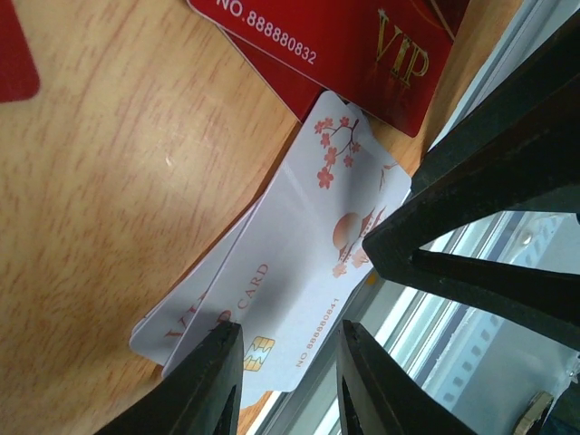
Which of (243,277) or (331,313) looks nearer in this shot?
(243,277)

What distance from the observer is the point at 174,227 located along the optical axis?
79mm

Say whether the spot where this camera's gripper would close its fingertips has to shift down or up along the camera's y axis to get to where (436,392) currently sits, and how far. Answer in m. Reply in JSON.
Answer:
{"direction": "down", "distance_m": 0.067}

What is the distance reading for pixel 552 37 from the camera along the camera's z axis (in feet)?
0.313

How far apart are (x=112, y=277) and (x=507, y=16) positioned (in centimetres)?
15.9

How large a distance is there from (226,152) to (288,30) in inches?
1.20

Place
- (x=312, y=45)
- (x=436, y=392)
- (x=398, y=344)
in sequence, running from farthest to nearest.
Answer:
(x=436, y=392), (x=398, y=344), (x=312, y=45)

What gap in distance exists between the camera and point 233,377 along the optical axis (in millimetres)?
89

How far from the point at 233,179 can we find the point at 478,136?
82mm

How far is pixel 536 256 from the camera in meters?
0.231

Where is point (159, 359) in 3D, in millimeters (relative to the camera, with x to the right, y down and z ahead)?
(-32, 36, 87)

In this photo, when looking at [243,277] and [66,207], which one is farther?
[243,277]

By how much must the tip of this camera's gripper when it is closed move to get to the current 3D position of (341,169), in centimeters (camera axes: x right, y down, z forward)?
(1.5, -4.7, 0.8)

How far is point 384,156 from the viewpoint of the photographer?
4.46 inches

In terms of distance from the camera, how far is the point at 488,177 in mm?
65

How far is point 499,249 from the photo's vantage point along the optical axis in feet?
0.635

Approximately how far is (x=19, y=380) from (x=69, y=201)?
3.8cm

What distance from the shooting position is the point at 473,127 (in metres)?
0.113

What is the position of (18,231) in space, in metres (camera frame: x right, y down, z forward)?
(-0.047, 0.003, 0.061)

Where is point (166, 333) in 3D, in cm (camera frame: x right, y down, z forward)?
(-2.9, 2.9, 8.6)

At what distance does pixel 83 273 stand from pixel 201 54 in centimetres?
4.9

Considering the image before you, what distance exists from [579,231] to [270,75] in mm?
305

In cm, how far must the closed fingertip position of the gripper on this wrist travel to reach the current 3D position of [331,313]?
3.1

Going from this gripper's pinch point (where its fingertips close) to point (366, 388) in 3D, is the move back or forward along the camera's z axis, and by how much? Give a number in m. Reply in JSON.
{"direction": "back", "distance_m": 0.029}

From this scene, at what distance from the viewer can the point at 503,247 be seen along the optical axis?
195mm

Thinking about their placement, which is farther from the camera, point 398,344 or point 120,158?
point 398,344

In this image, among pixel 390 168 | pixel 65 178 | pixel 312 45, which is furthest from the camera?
pixel 390 168
